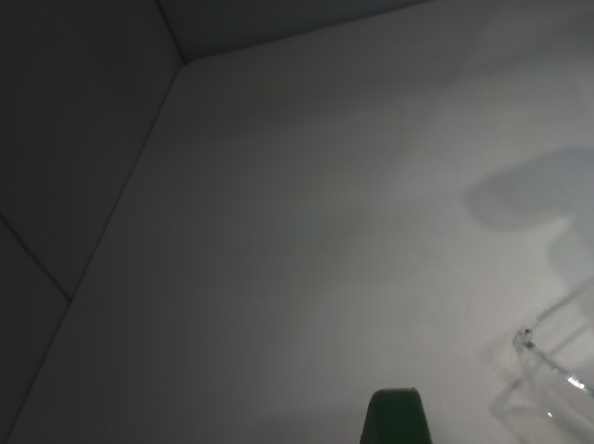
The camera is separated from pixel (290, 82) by 0.736 m.
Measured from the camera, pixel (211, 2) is 0.827 m away.
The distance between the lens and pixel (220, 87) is 0.785 m.
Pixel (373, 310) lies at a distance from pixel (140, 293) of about 0.204 m.
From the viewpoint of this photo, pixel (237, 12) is 0.835 m away.
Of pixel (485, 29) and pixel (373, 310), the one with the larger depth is pixel (485, 29).
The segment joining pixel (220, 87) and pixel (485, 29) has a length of 0.321 m.
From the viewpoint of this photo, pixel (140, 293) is 0.518 m away.
